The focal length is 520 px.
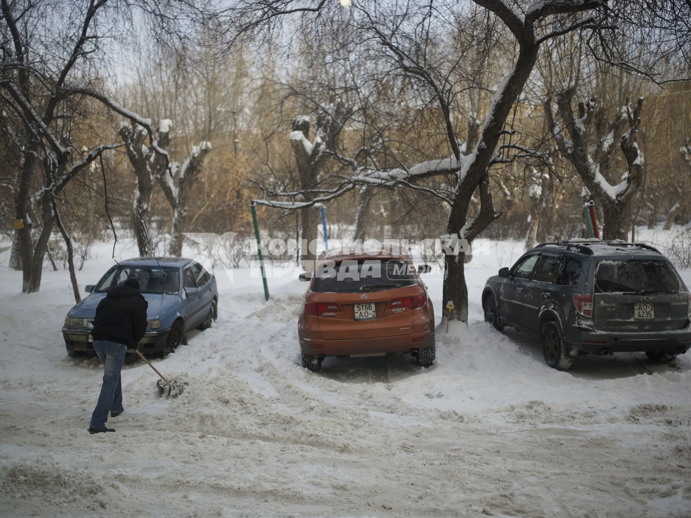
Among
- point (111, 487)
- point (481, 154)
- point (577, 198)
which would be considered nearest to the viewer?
point (111, 487)

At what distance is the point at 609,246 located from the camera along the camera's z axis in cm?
756

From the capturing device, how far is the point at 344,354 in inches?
283

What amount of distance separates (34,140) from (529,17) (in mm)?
10535

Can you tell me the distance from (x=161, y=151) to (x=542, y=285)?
511 inches

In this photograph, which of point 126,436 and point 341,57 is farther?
point 341,57

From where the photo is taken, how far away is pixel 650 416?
544 cm

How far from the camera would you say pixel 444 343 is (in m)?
8.85

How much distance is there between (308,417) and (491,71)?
7924mm

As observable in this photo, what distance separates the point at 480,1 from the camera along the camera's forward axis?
25.4 ft

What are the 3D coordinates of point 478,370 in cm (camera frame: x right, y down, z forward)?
(194, 162, 764)

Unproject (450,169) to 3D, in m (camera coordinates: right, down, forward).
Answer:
(1.99, -1.69, 9.88)

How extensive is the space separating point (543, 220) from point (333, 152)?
60.1ft

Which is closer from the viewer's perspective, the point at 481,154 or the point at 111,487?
the point at 111,487

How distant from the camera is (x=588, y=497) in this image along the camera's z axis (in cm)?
379

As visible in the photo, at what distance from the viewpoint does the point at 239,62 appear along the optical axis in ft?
35.7

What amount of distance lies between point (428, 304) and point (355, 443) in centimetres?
323

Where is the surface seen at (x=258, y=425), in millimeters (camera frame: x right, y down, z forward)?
(-905, 1726, 5348)

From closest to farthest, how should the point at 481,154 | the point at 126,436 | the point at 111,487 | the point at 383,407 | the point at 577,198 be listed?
the point at 111,487 → the point at 126,436 → the point at 383,407 → the point at 481,154 → the point at 577,198

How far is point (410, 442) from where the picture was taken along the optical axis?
493 cm

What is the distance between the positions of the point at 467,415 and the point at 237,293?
971 cm

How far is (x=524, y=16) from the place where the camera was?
8.67m

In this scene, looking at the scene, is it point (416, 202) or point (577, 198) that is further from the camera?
point (577, 198)
